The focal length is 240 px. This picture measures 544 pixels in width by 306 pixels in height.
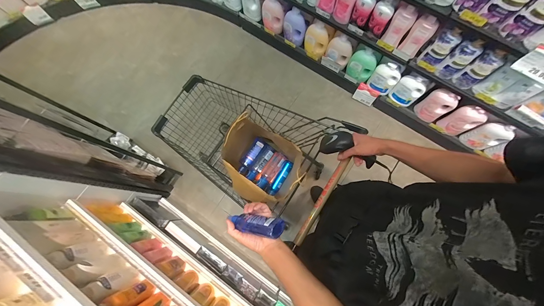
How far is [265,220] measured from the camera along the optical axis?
0.58 metres

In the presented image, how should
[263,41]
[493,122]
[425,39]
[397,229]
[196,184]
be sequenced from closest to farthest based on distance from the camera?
[397,229], [425,39], [493,122], [196,184], [263,41]

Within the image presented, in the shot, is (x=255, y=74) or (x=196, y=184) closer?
(x=196, y=184)

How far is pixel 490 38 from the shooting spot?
42.56 inches

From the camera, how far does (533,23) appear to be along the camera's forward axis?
908 millimetres

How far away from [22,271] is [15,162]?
389 mm

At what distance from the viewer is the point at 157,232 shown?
47.88 inches

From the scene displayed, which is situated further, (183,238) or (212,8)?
(212,8)

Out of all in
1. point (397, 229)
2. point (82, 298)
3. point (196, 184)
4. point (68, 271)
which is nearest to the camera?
point (397, 229)

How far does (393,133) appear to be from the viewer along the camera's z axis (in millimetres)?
1928

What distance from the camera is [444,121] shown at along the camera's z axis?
62.63 inches

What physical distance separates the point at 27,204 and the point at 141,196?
643 millimetres

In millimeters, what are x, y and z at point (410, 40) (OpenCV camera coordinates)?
(763, -621, 1294)

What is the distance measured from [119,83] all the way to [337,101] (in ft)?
6.35

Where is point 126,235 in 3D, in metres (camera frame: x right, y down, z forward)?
(-0.632, 0.359, 1.023)

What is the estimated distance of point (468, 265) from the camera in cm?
24.9

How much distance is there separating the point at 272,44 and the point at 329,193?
5.518 ft

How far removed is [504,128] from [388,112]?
0.67m

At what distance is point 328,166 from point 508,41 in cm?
108.7

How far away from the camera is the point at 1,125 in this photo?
0.77m

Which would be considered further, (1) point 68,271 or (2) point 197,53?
(2) point 197,53

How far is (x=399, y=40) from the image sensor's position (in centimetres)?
132.6

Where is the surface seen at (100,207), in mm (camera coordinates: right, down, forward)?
(-809, 259, 1111)
